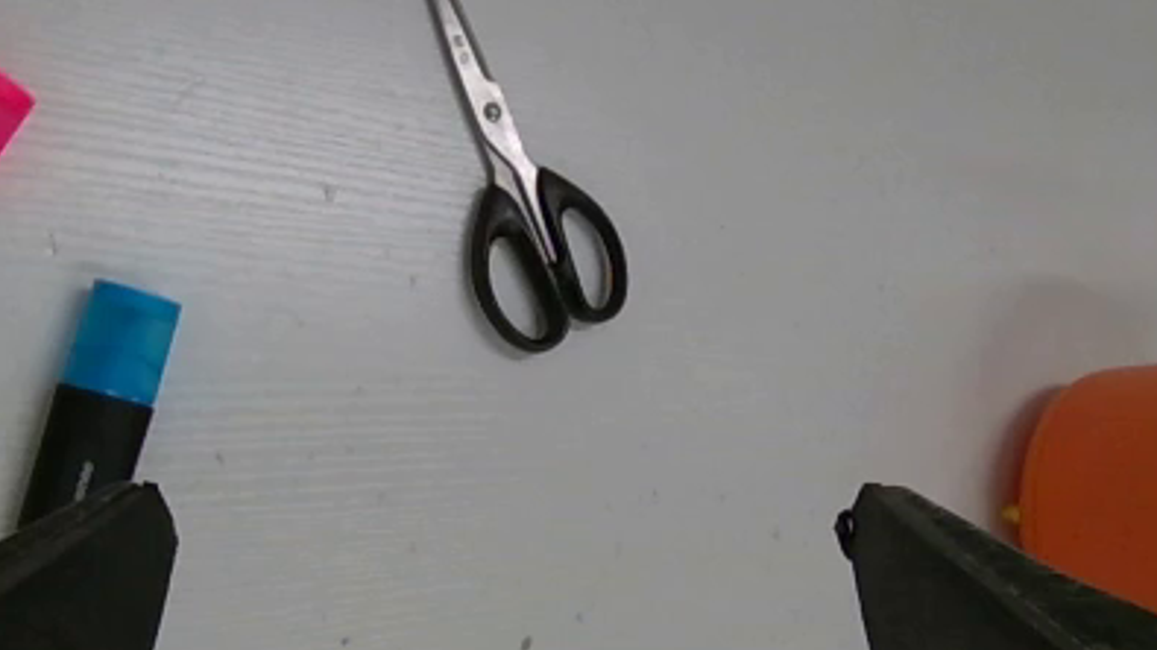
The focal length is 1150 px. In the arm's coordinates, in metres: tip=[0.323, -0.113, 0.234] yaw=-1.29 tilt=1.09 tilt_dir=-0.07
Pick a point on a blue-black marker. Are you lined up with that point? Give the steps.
Blue-black marker: pixel (98, 423)
Where the gripper would land if lowered straight down: (113, 497)
Offset right in the picture ≈ -0.009 m
Offset up in the picture ≈ 0.020 m
Picture right, in the arm's axes = (cos(yaw), sin(yaw)) = (cos(-1.29), sin(-1.29)) = (0.277, -0.961)
Picture up, in the arm's axes = (-sin(yaw), cos(yaw)) = (0.961, 0.277)
Move = offset right * picture right + offset up * picture up = -0.009 * (0.277, -0.961) + 0.020 * (0.961, 0.277) = (0.017, 0.014) m
New position = tip + move = (0.323, -0.113) + (0.017, 0.014) = (0.340, -0.099) m
Distance to move = sqrt(0.017^2 + 0.014^2) = 0.022 m
Lined up (within 0.02 m)? 0.022 >= 0.02, so no
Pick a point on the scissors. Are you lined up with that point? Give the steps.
Scissors: pixel (522, 206)
Where the gripper would land if lowered straight down: (113, 497)
Offset right in the picture ≈ 0.137 m
Offset up in the picture ≈ 0.103 m
Picture right, in the arm's axes = (cos(yaw), sin(yaw)) = (cos(-1.29), sin(-1.29)) = (0.277, -0.961)
Picture up, in the arm's axes = (-sin(yaw), cos(yaw)) = (0.961, 0.277)
Move = offset right * picture right + offset up * picture up = 0.137 * (0.277, -0.961) + 0.103 * (0.961, 0.277) = (0.137, -0.103) m
New position = tip + move = (0.323, -0.113) + (0.137, -0.103) = (0.460, -0.216) m
Distance to move = sqrt(0.137^2 + (-0.103)^2) = 0.171 m
Lined up (within 0.02 m)? 0.171 >= 0.02, so no
